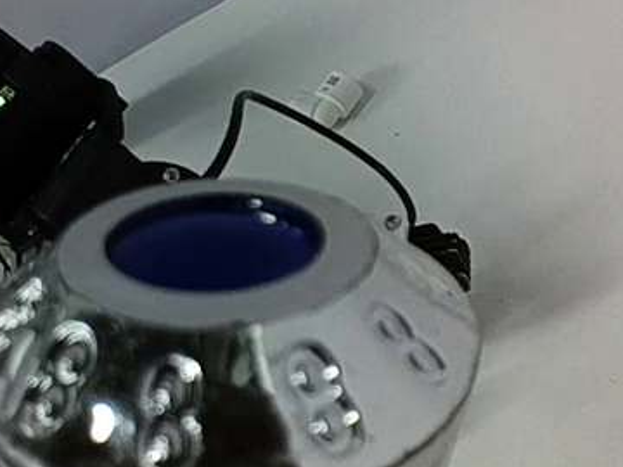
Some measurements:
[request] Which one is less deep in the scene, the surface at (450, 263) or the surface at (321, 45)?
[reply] the surface at (450, 263)
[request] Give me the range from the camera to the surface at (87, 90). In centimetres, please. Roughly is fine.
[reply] 25 cm
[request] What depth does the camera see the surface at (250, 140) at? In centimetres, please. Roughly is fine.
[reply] 58 cm
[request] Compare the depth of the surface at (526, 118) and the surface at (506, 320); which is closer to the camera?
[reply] the surface at (506, 320)
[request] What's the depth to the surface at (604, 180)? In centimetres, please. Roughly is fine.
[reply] 43 cm
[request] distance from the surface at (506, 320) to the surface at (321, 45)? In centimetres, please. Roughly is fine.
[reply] 36 cm
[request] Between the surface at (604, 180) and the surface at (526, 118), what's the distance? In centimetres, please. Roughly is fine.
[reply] 9 cm
